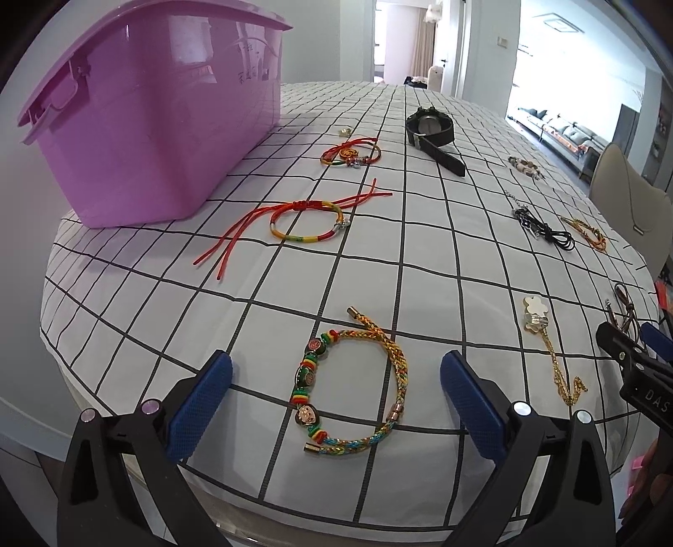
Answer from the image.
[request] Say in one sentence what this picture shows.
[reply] A gripper with blue pads is open over a table with a white, black-grid covering, where bracelets and other small accessories are laid out beside a pink-purple plastic bin.
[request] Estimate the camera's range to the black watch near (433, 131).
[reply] around 30.1 cm
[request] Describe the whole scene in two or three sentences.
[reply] A table covered in a white sheet with black grid lines holds several colourful cord bracelets, a black strap that looks like a watch, a gold chain and other small accessories. A large pink-purple plastic bin stands at the left, and the open jaws of a black gripper with blue pads reach in from the bottom. Behind the table are a chair, a doorway and a bright room with a sofa.
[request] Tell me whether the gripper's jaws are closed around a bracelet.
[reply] No, the jaws are open and nothing is held between them.
